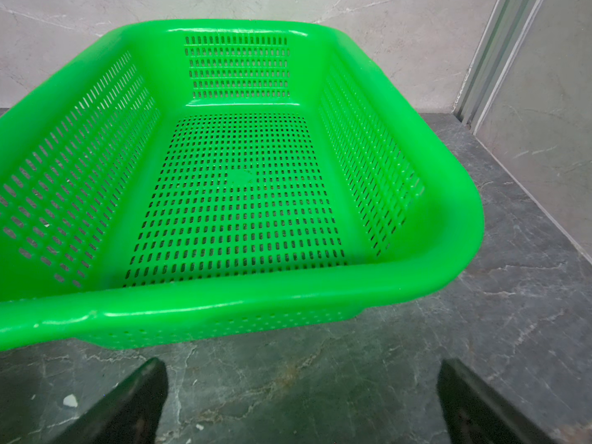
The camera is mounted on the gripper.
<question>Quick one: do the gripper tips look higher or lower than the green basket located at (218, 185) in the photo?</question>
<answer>Lower.</answer>
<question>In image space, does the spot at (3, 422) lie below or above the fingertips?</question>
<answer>Below.</answer>
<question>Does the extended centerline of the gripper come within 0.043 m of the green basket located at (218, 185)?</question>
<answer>No.</answer>
